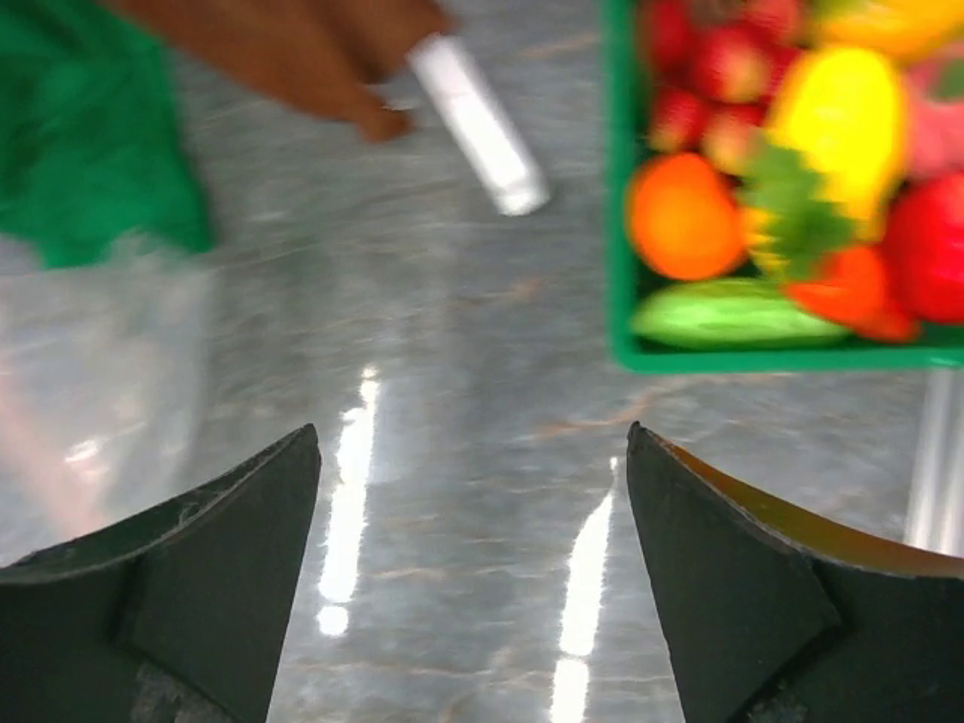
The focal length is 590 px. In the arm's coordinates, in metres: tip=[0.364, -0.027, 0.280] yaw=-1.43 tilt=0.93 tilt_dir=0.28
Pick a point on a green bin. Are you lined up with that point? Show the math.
Green bin: at (753, 359)
Going straight down, the gripper lands at: (544, 412)
Error right in the picture ~ 0.123 m
Error up in the picture ~ 0.031 m
Picture right, in the arm's axes = (cos(yaw), sin(yaw)) = (cos(-1.43), sin(-1.43)) = (0.140, -0.990)
Picture up, in the arm's axes = (-sin(yaw), cos(yaw)) = (0.990, 0.140)
Move = error right * picture right + error up * picture up = 0.123 * (0.140, -0.990) + 0.031 * (0.990, 0.140) = (0.048, -0.117) m
New position = tip + move = (0.364, -0.027) + (0.048, -0.117) = (0.412, -0.144) m
Distance to move = sqrt(0.048**2 + (-0.117)**2) = 0.126 m
Lined up (within 0.02 m)? 0.126 >= 0.02, so no
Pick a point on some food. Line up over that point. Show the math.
Food: at (814, 136)
Going straight down, the gripper lands at: (544, 412)
Error right in the picture ~ 0.142 m
Error up in the picture ~ 0.137 m
Picture right, in the arm's axes = (cos(yaw), sin(yaw)) = (cos(-1.43), sin(-1.43)) = (0.140, -0.990)
Picture up, in the arm's axes = (-sin(yaw), cos(yaw)) = (0.990, 0.140)
Move = error right * picture right + error up * picture up = 0.142 * (0.140, -0.990) + 0.137 * (0.990, 0.140) = (0.156, -0.121) m
New position = tip + move = (0.364, -0.027) + (0.156, -0.121) = (0.520, -0.148) m
Distance to move = sqrt(0.156**2 + (-0.121)**2) = 0.197 m
Lined up before the move (within 0.02 m)? 0.197 >= 0.02, so no
